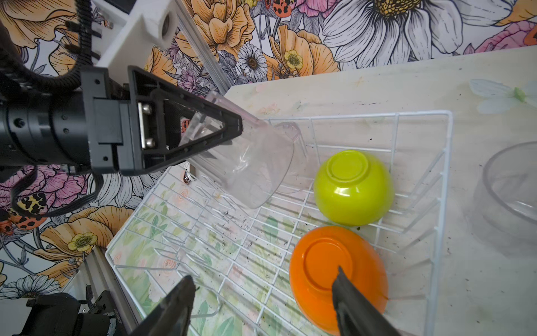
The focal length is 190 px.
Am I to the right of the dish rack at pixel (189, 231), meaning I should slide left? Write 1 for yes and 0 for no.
1

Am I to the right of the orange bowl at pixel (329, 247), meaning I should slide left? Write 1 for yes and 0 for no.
0

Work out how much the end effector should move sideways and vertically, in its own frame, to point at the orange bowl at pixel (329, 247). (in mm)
Move the gripper 76 millimeters right and 74 millimeters down.

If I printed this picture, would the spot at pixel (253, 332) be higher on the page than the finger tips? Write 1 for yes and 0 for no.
0.

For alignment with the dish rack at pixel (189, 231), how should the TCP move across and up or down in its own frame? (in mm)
The sideways and vertical offset from the gripper's axis to the dish rack at pixel (189, 231) is 166 millimeters left and 211 millimeters down.

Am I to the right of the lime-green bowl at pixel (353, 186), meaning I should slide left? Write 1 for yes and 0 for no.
0

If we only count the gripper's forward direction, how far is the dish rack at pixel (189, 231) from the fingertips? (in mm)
Roughly 275 millimeters.

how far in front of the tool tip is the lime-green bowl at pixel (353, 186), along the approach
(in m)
Estimated 0.15 meters.

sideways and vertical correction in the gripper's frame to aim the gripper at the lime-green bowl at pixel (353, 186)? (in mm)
It's 117 millimeters right and 29 millimeters down.

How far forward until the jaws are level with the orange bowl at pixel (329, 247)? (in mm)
About 94 millimeters, forward only.

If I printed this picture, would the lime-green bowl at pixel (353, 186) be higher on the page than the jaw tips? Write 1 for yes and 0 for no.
1.

